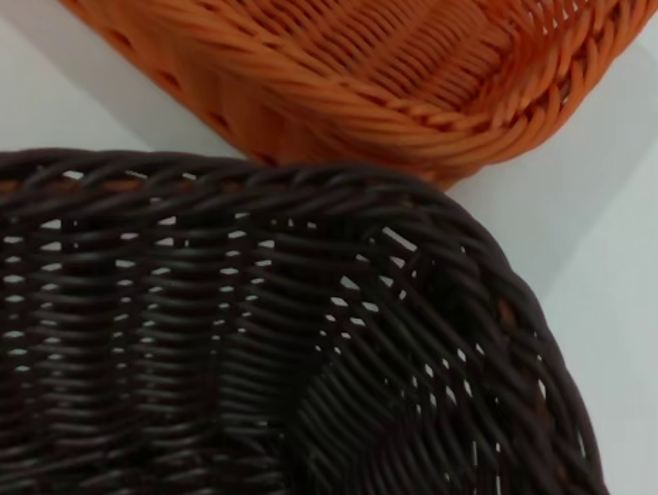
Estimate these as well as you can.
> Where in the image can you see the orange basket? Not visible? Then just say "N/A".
(392, 2)
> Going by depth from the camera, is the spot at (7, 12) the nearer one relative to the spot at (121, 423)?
Nope
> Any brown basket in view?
Yep
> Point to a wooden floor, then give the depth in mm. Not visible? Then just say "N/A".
N/A
